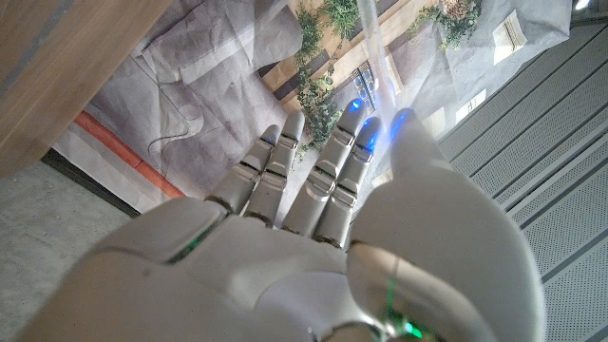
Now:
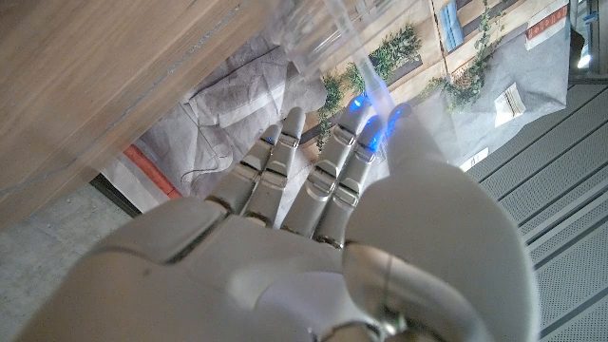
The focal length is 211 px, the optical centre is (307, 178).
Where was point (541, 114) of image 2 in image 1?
[542, 48]
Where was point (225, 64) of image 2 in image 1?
[179, 2]
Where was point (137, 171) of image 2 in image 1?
[95, 143]
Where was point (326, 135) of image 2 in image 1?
[307, 86]
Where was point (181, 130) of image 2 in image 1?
[139, 90]
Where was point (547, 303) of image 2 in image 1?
[544, 252]
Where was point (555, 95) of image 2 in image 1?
[558, 24]
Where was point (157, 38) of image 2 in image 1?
out of view
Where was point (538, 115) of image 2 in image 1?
[539, 49]
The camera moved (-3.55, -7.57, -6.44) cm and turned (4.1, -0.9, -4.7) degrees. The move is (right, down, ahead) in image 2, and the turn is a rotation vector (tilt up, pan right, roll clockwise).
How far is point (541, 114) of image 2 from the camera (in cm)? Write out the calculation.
Same point in image 1: (542, 48)
Lens distortion: small, but non-square pixels can throw off triangulation
Estimated depth ≈ 84.2 cm
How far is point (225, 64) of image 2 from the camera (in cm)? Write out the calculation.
Same point in image 1: (179, 2)
Lens distortion: small, but non-square pixels can throw off triangulation
Estimated depth ≈ 61.4 cm
